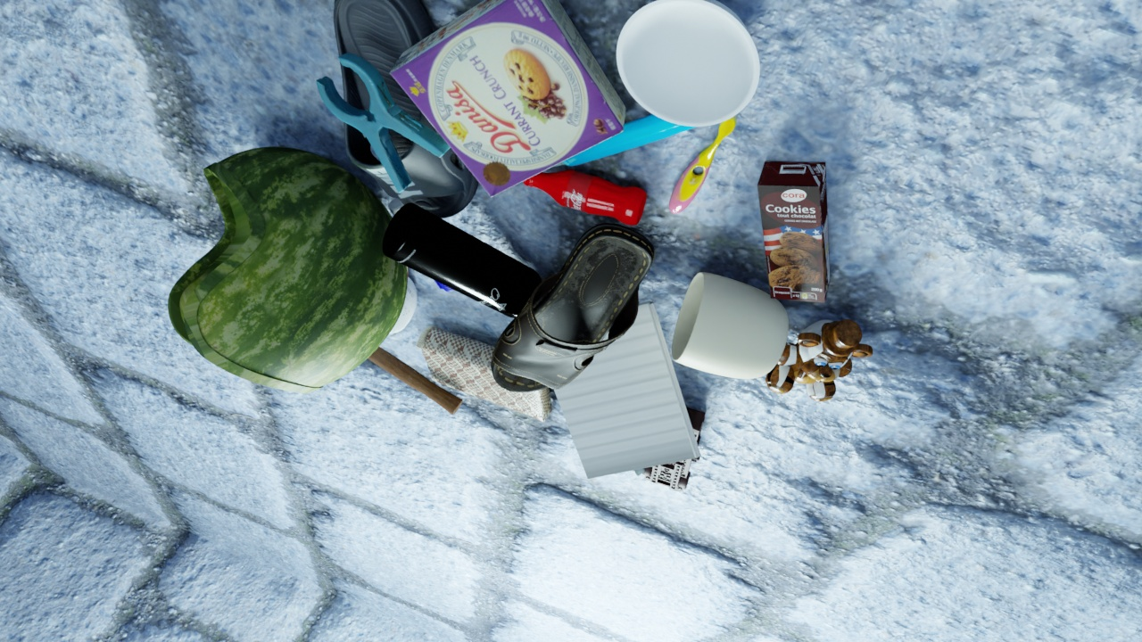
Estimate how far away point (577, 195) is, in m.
0.770
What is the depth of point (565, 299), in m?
0.819
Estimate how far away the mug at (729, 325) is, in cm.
83.0
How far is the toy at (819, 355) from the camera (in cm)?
83.0
